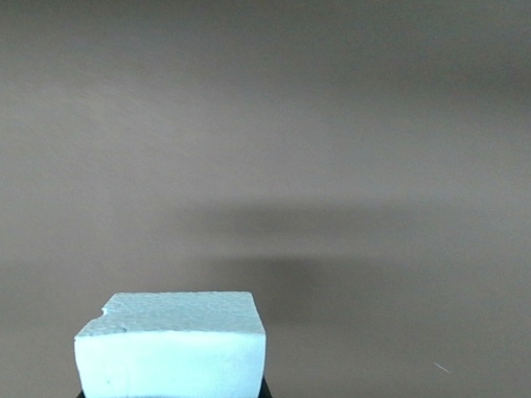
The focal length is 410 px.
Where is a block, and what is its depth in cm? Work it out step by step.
Location: (168, 361)
Opposite edges: (84, 392), (257, 392)
Size in pixels = 257 − 84 = 173 px
Actual size ≈ 5.2 cm
Distance from the camera = focal length × actual size ÷ size in pixels = 410 × 5.2 ÷ 173 = 12.3 cm
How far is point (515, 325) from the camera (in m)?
0.404
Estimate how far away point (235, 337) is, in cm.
11.8
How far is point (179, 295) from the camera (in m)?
0.165
